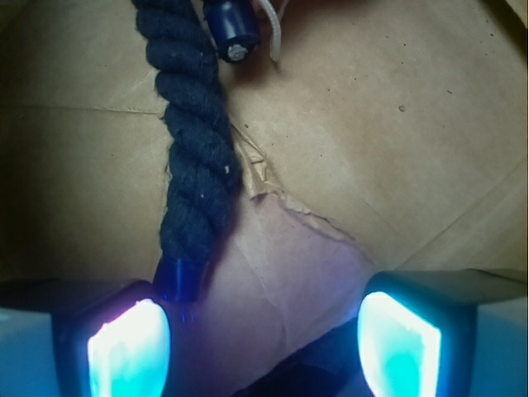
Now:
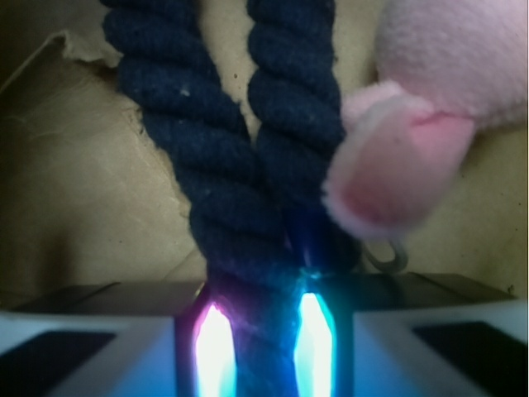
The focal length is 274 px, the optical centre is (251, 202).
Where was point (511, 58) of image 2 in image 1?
out of view
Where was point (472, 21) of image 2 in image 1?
out of view
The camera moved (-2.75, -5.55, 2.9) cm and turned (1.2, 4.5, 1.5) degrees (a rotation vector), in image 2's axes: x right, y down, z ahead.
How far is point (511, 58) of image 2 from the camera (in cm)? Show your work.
Match in image 1: out of view, so can't triangulate
Estimated depth ≈ 3.5 cm
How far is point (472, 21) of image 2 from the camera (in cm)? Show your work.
Match in image 1: out of view, so can't triangulate
Estimated depth ≈ 3.6 cm
